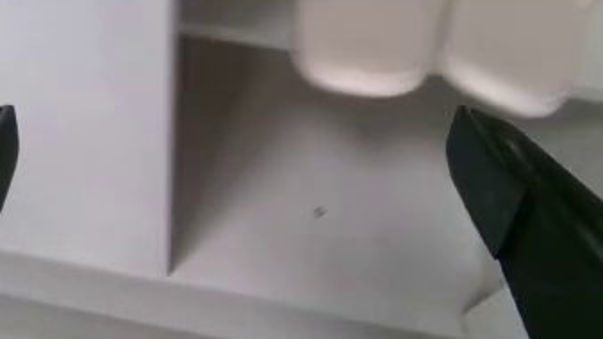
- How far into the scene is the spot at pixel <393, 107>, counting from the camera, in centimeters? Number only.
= 57.1
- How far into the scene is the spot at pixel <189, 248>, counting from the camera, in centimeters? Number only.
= 48.2
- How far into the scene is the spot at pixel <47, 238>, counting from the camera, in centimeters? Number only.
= 45.0
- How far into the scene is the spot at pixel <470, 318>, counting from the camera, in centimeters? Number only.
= 49.3
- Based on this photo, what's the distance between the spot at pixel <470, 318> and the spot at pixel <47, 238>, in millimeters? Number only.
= 344
